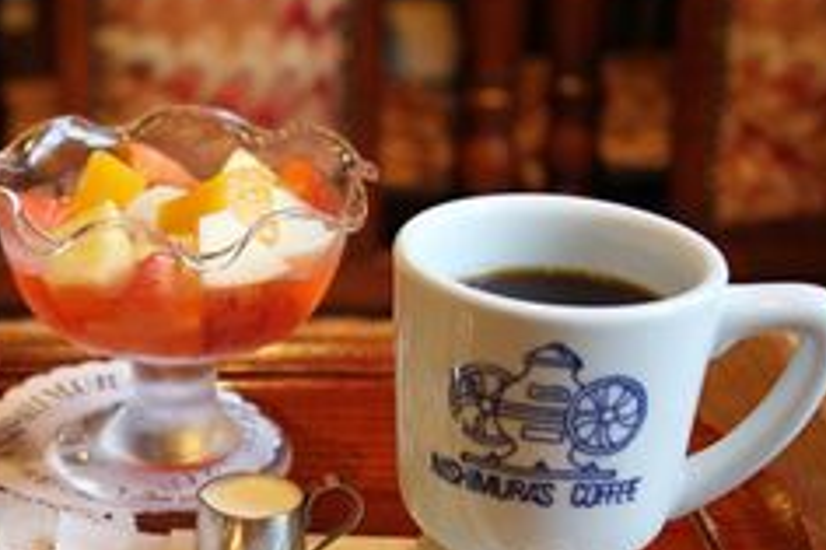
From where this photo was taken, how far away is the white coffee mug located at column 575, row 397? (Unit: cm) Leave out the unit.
68.9
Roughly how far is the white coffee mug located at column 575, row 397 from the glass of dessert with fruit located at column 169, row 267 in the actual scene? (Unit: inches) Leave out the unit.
5.6
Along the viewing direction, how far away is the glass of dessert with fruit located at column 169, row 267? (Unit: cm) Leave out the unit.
78.7
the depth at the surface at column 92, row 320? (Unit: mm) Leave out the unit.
807
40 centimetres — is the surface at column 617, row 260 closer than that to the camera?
no
